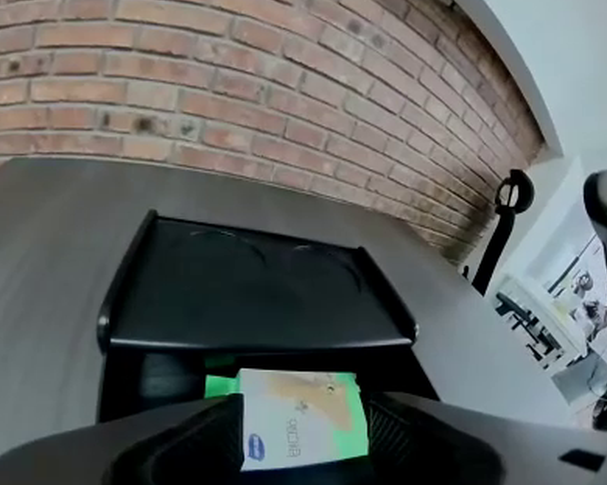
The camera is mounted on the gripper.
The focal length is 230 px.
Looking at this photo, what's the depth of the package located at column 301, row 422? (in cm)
approx. 13.9 centimeters
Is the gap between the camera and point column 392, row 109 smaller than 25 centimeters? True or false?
false
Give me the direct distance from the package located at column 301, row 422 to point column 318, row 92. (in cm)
approx. 63.5 centimeters
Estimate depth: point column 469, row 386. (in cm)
approx. 25.3 centimeters
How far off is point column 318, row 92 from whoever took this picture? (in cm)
approx. 53.5 centimeters
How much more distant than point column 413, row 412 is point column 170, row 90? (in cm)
approx. 37.3 centimeters
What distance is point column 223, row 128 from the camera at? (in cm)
approx. 51.6 centimeters
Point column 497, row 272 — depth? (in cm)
approx. 101.0 centimeters
